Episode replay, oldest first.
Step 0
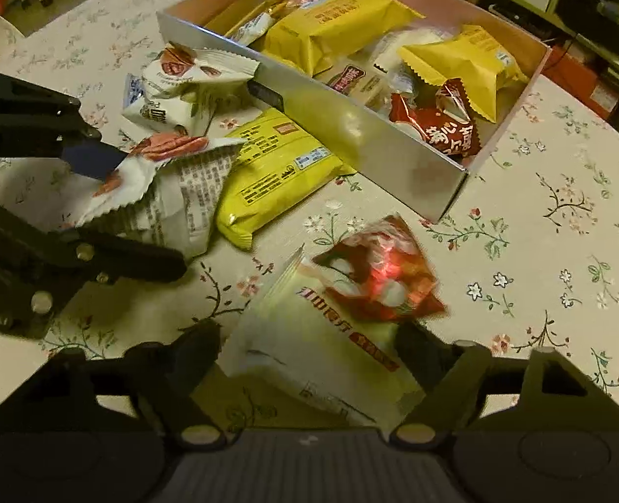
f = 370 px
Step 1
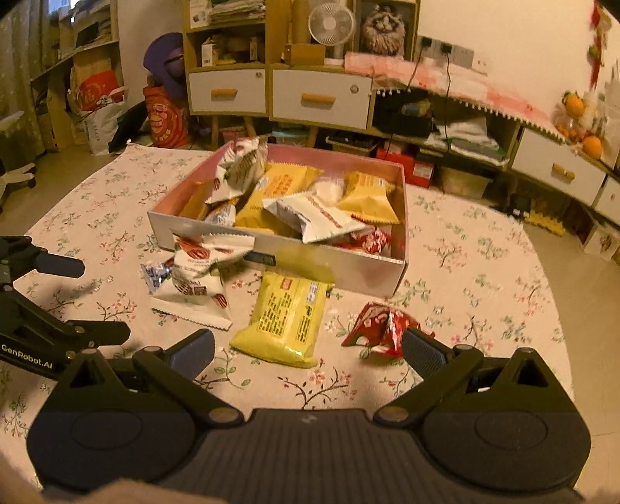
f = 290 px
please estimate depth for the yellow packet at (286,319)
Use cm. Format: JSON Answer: {"answer_cm": 20.5}
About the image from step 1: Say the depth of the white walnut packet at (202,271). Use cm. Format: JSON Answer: {"answer_cm": 20.9}
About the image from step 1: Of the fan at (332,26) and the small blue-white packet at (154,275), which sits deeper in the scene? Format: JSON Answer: {"answer": "fan"}
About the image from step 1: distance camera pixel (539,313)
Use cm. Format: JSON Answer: {"answer_cm": 24.2}
